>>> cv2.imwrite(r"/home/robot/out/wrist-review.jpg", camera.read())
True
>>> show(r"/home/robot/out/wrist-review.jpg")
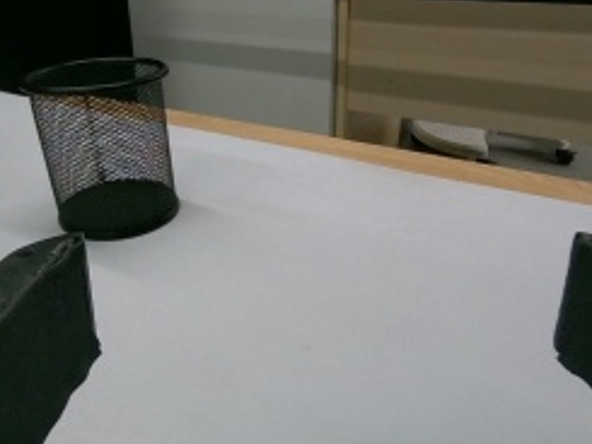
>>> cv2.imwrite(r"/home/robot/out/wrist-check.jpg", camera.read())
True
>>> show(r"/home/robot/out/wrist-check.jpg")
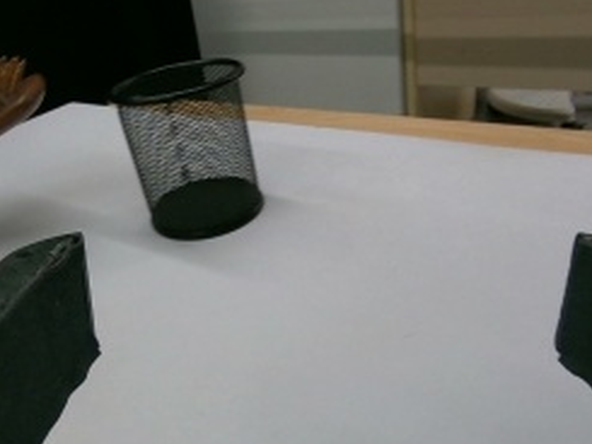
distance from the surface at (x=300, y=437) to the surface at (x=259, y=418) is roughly 2.0 cm
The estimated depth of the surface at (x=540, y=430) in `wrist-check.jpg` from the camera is 19.1 cm.
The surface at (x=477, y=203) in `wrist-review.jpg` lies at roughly 37.1 cm from the camera.
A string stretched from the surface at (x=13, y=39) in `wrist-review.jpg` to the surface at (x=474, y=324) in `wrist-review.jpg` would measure 162.5 cm.
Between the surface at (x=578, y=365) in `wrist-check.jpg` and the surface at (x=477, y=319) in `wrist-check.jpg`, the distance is 15.5 cm.
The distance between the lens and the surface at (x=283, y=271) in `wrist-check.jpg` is 30.0 cm.
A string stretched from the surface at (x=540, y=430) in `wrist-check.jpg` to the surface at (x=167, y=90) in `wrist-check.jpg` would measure 30.1 cm.
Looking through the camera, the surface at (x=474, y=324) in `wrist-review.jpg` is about 25.6 cm away.
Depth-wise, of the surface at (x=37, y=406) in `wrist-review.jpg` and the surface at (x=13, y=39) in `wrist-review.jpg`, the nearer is the surface at (x=37, y=406) in `wrist-review.jpg`.
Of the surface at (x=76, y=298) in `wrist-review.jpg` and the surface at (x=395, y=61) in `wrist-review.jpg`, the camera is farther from the surface at (x=395, y=61) in `wrist-review.jpg`.
